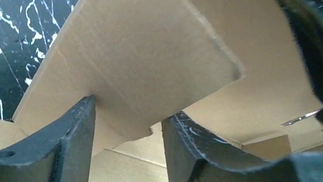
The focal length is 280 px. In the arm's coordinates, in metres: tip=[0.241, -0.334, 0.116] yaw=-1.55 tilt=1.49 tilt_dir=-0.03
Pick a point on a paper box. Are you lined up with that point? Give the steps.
Paper box: pixel (146, 39)
Spot straight below the gripper: (59, 158)
Error right in the image ≈ -0.024 m (measured parallel to the ground, though from here the point appears right of the landing spot)
Error up in the image ≈ -0.002 m
Image right, in the arm's axes = (cos(yaw), sin(yaw)) = (cos(-1.55), sin(-1.55)) = (0.021, -1.000)
Image up, in the arm's axes = (-sin(yaw), cos(yaw)) = (1.000, 0.021)
Move = error right × image right + error up × image up = -0.024 × (0.021, -1.000) + (-0.002) × (1.000, 0.021) = (-0.003, 0.024) m
Target = tip + move = (0.241, -0.334) + (-0.003, 0.024) = (0.238, -0.310) m
Distance to move = √((-0.003)² + 0.024²) = 0.024 m
Lined up (within 0.02 m)? 0.024 ≥ 0.02, so no
